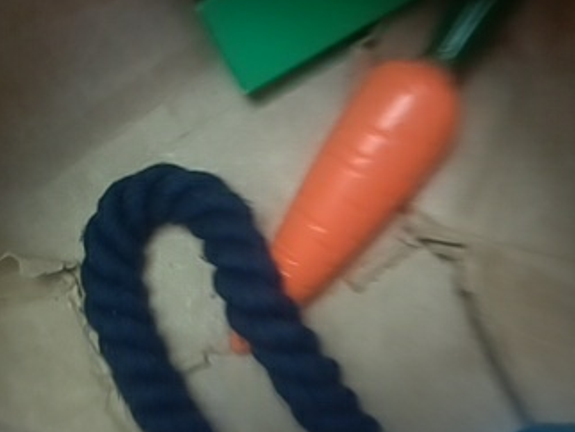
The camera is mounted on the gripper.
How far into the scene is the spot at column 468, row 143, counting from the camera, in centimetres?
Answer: 18.3
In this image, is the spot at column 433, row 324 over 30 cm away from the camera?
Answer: No
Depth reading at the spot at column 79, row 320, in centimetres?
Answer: 17.4
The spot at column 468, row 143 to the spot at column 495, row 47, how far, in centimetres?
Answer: 3.0
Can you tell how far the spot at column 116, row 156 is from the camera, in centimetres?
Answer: 18.2
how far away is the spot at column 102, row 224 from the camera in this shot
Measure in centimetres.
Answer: 16.8
